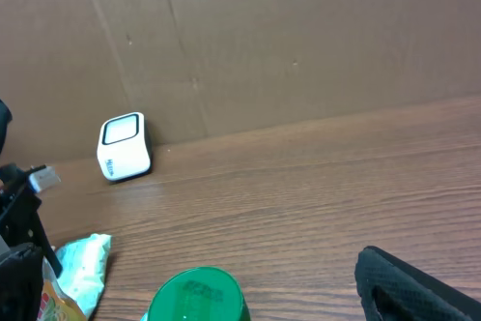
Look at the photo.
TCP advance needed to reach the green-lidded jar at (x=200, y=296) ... 0.08 m
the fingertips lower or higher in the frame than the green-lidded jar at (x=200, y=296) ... higher
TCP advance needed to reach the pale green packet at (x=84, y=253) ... 0.21 m
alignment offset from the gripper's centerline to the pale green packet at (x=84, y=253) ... 0.15 m to the left, 0.20 m down
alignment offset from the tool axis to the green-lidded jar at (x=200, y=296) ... 0.00 m to the left, 0.11 m down
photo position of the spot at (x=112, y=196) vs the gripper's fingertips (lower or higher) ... higher
